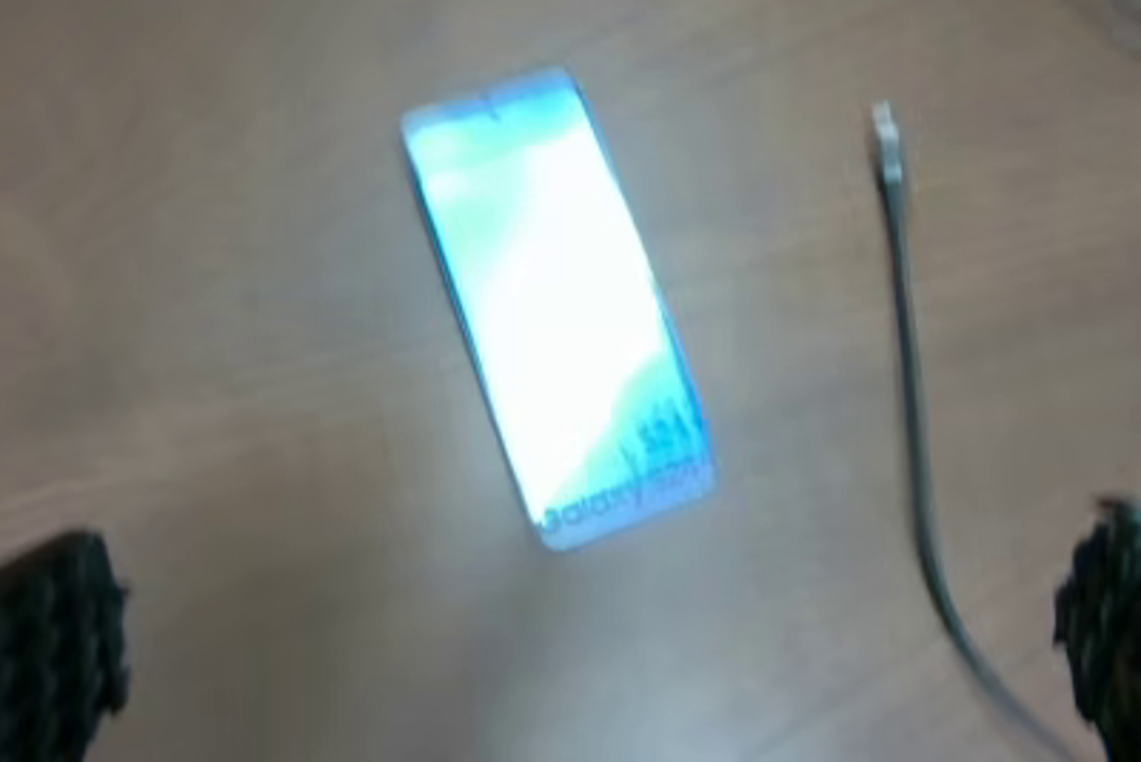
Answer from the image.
Okay, and how long is the phone in mm? Digits only.
181
More than 110 millimeters wide: is that true of the phone? Yes or no?
No
